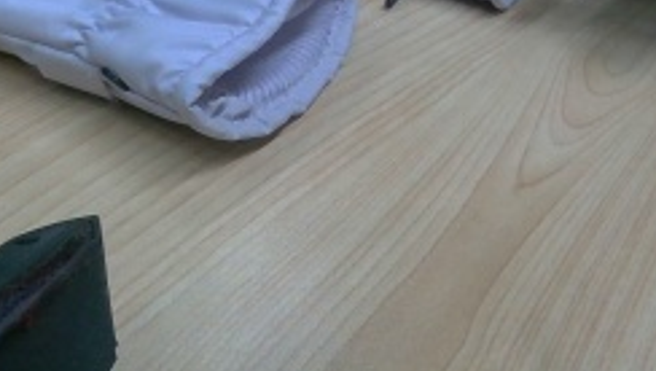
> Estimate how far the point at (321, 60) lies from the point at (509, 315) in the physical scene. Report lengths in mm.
About 120 mm apart.
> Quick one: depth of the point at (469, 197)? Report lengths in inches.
The depth is 7.3 in.
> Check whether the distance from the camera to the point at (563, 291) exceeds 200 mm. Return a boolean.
false
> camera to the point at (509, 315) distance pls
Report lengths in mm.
It's roughly 151 mm from the lens.
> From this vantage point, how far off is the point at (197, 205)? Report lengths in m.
0.172 m.
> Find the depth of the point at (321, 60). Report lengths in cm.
Approximately 22.3 cm.
